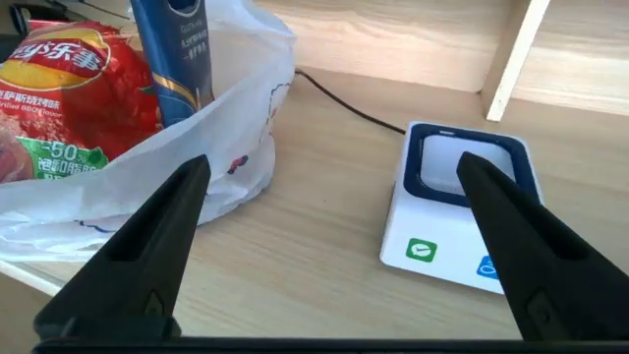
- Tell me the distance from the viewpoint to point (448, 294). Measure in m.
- Roughly 0.212 meters from the viewpoint.
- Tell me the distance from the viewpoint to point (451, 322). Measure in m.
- Roughly 0.196 meters from the viewpoint.
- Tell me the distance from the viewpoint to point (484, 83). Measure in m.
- Roughly 0.499 meters from the viewpoint.
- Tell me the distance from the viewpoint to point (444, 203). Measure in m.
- Roughly 0.198 meters from the viewpoint.
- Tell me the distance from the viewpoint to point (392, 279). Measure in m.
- Roughly 0.220 meters from the viewpoint.
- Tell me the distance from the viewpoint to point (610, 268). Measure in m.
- Roughly 0.071 meters from the viewpoint.
